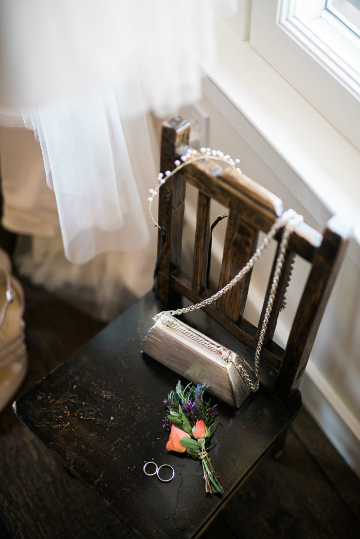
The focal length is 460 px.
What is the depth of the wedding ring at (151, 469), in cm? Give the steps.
Opposite edges: (142, 468), (158, 468)
True size ≈ 2.5 cm
Size in the image = 158 - 142 = 16 px
Distance = focal length · true size / size in the image = 460 · 2.5 / 16 = 71.9 cm
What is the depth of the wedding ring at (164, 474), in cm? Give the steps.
Opposite edges: (155, 473), (174, 473)
True size ≈ 3.0 cm
Size in the image = 174 - 155 = 19 px
Distance = focal length · true size / size in the image = 460 · 3.0 / 19 = 72.6 cm
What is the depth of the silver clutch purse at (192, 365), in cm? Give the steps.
Opposite edges: (147, 330), (250, 392)
True size ≈ 20.0 cm
Size in the image = √((250 - 147)² + (392 - 330)²) = 120 px
Distance = focal length · true size / size in the image = 460 · 20.0 / 120 = 76.7 cm
